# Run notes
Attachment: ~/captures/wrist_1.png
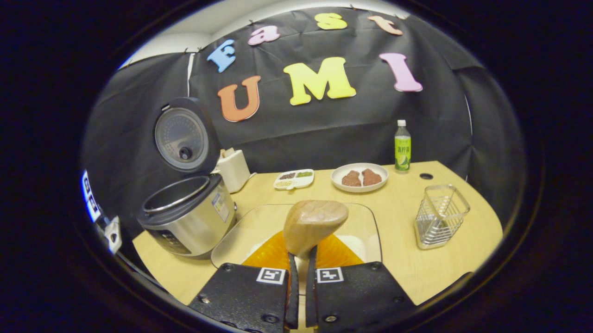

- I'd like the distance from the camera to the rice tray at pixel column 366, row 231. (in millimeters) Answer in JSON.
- {"estimate_mm": 272}
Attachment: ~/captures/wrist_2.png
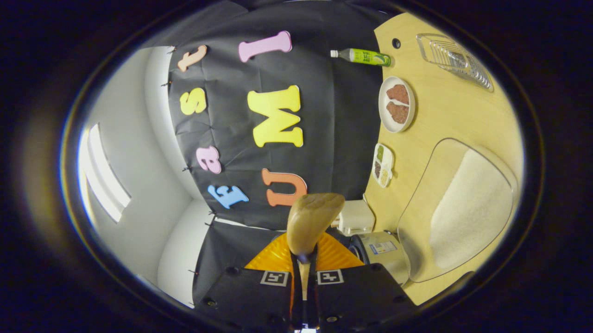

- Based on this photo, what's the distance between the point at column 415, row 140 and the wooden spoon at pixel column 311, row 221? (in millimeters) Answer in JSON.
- {"estimate_mm": 382}
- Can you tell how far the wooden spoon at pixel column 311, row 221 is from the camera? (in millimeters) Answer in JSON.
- {"estimate_mm": 91}
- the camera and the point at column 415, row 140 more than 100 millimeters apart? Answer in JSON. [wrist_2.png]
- {"estimate": true}
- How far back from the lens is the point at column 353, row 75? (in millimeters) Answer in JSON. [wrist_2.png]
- {"estimate_mm": 515}
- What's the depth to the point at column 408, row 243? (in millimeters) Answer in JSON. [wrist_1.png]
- {"estimate_mm": 197}
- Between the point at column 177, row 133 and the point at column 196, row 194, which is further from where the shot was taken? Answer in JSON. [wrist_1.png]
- {"estimate": "point at column 177, row 133"}
